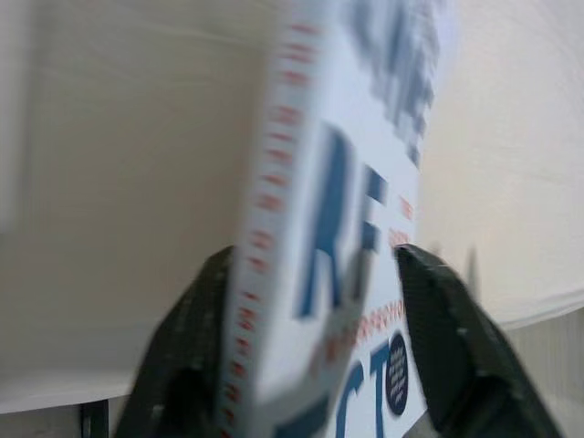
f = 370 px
Between the book at pixel <338, 228> and the spot at <507, 365>, the one that lies farther from the camera is the book at pixel <338, 228>.
Of the two, the spot at <338, 322> and the spot at <294, 201>, the farther is the spot at <338, 322>.
From where the picture was taken, the spot at <358, 345> is about 10.8 cm away.
